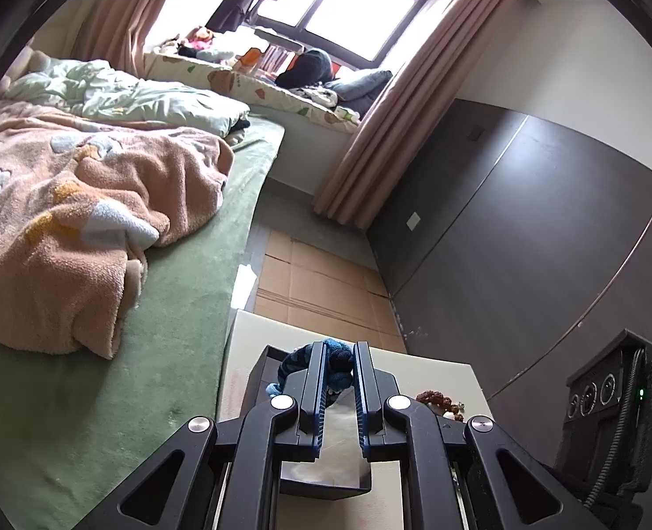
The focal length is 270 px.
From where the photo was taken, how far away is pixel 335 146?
1.567 metres

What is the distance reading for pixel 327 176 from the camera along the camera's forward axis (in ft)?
5.342

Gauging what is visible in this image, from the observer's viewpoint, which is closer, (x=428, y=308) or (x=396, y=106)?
(x=428, y=308)

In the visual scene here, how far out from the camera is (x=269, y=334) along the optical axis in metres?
0.306

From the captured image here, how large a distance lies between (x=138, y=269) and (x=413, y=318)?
112.7 centimetres

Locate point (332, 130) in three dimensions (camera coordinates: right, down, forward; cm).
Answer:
(3.0, -81.8, 150.8)

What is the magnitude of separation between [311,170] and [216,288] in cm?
147.8

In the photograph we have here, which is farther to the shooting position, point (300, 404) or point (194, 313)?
point (194, 313)

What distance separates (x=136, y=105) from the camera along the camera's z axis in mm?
506

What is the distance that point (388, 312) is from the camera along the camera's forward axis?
1.286 meters

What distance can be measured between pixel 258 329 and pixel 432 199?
50.06 inches

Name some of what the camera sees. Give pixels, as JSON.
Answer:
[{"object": "blue beaded bracelet", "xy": [337, 361]}]

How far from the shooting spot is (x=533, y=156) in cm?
76.8

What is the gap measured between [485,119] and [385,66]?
4.341 feet

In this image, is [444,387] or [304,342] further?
[444,387]

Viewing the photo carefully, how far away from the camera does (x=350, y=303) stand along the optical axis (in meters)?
1.202

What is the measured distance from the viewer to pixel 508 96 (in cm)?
94.1

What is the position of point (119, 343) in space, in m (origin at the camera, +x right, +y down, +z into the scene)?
(-0.198, 0.071, 0.195)
